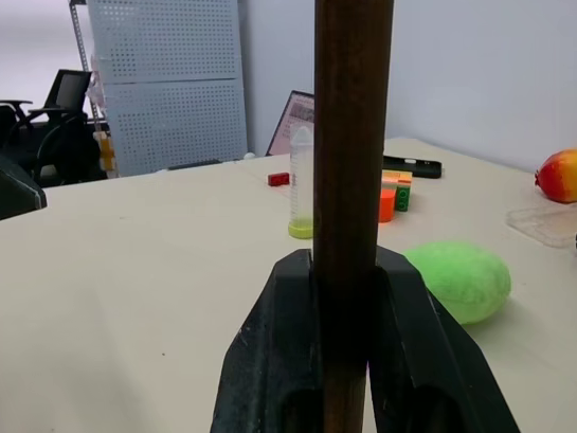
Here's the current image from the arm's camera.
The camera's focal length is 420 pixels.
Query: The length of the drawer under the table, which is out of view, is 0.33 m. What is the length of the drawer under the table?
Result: The drawer is 0.33 m long.
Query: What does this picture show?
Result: A black gripper is holding a brown wooden rod upright over a pale table with a green plush object, a clear bottle, colored blocks and a red and yellow fruit on it.
Query: Please compare the spot at <481, 165> and the spot at <363, 26> and say which is nearer to the camera.
Result: spot at <363, 26>
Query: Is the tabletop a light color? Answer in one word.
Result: Yes
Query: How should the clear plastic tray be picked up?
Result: Grip it lightly by its edge so the thin plastic doesn't bend or crack.
Query: distance from the rod seen at <354, 128> to the spot at <103, 25> in cm?
Result: 153.5
